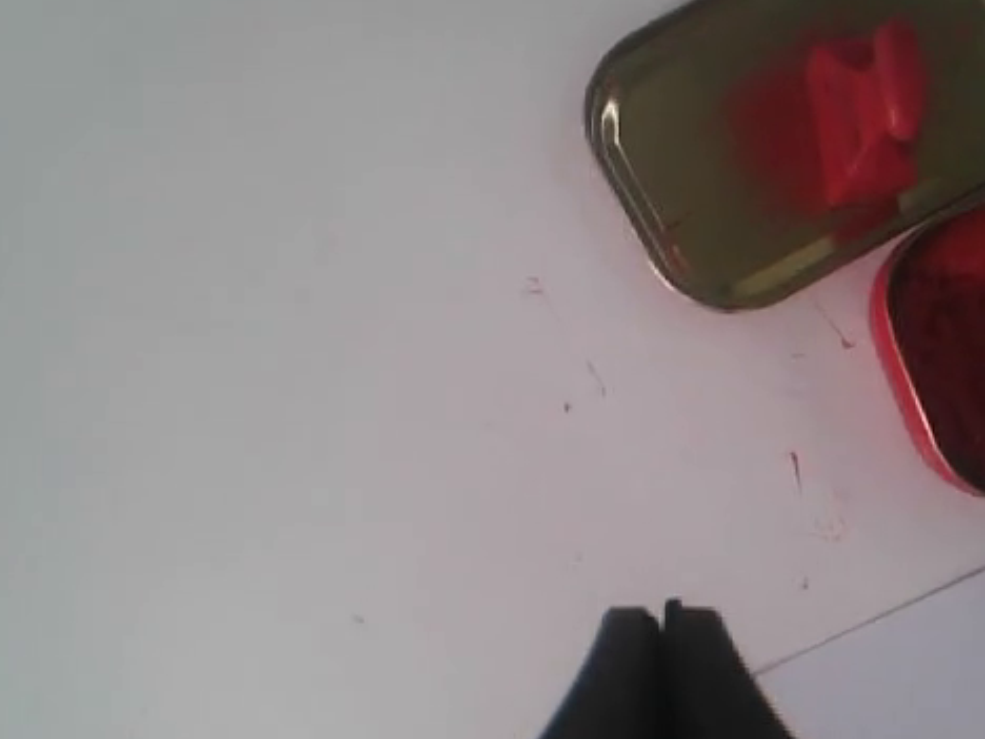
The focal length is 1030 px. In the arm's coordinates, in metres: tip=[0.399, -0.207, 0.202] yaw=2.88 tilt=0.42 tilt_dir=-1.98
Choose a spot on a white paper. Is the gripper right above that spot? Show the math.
White paper: pixel (950, 716)
Spot straight below the gripper: (607, 553)
Offset right in the image ≈ 0.100 m
Offset up in the image ≈ -0.047 m
Image right, in the arm's axes = (cos(yaw), sin(yaw)) = (cos(2.88), sin(2.88)) = (-0.966, 0.259)
Image up, in the arm's axes = (-sin(yaw), cos(yaw)) = (-0.259, -0.966)
Move = offset right × image right + offset up × image up = 0.100 × (-0.966, 0.259) + (-0.047) × (-0.259, -0.966) = (-0.084, 0.071) m
Target = tip + move = (0.399, -0.207) + (-0.084, 0.071) = (0.315, -0.136) m
Distance to move = √((-0.084)² + 0.071²) = 0.110 m
Lined up (within 0.02 m)? 0.110 ≥ 0.02, so no
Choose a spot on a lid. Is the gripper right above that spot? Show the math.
Lid: pixel (838, 95)
Spot straight below the gripper: (607, 553)
Offset right in the image ≈ 0.062 m
Offset up in the image ≈ 0.127 m
Image right, in the arm's axes = (cos(yaw), sin(yaw)) = (cos(2.88), sin(2.88)) = (-0.966, 0.259)
Image up, in the arm's axes = (-sin(yaw), cos(yaw)) = (-0.259, -0.966)
Move = offset right × image right + offset up × image up = 0.062 × (-0.966, 0.259) + 0.127 × (-0.259, -0.966) = (-0.093, -0.107) m
Target = tip + move = (0.399, -0.207) + (-0.093, -0.107) = (0.306, -0.314) m
Distance to move = √((-0.093)² + (-0.107)²) = 0.142 m
Lined up (within 0.02 m)? 0.142 ≥ 0.02, so no
